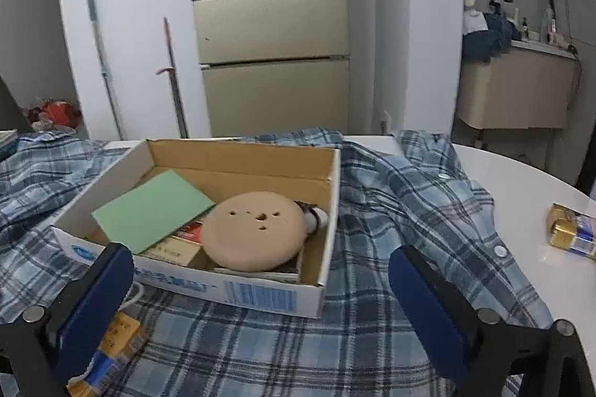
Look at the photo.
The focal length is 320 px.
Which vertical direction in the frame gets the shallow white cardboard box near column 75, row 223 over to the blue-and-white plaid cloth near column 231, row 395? Down
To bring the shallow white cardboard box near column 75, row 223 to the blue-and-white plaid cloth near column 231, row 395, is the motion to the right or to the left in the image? Right
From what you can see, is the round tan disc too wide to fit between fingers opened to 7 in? No
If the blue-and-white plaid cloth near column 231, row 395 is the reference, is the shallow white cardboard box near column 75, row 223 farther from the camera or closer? Farther
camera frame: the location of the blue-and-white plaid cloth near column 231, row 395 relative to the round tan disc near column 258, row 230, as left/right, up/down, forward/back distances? 0.6 in left; 3.5 in down; 3.3 in back
